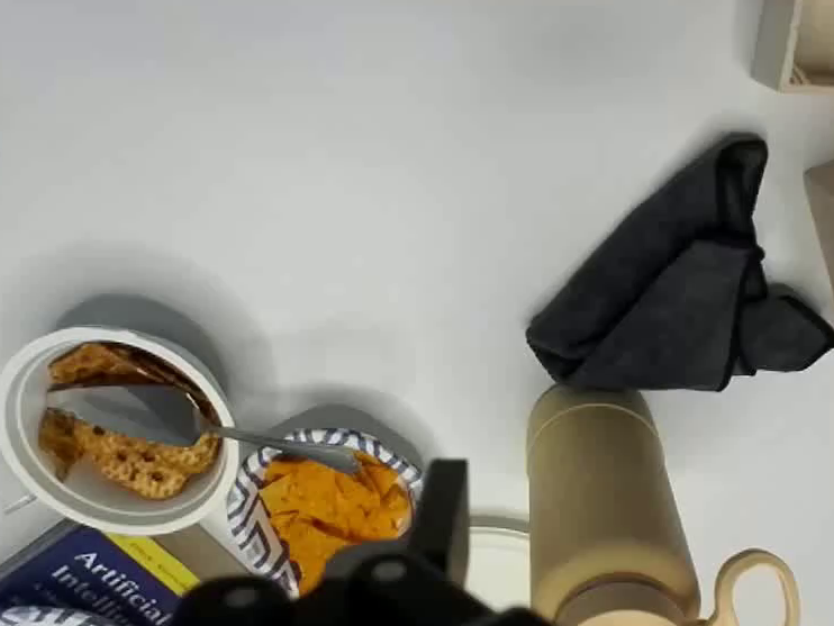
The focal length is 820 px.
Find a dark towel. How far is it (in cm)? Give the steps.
Position in the image: (665, 317)
Opposite edges: (529, 341), (762, 253)
Apparent span = sqrt((762 - 529)**2 + (341 - 253)**2) = 249 px
Actual span ~ 16.0 cm
Depth = focal length * actual span / apparent span = 820 * 16.0 / 249 = 52.7 cm
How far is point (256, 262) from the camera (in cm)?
54.8
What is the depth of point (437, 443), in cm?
61.2
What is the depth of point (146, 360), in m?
0.553
